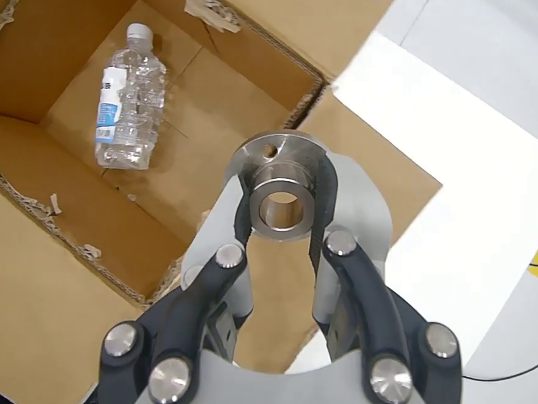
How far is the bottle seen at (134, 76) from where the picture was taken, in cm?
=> 35.6 cm
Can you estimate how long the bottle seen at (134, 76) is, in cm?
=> 18.0 cm
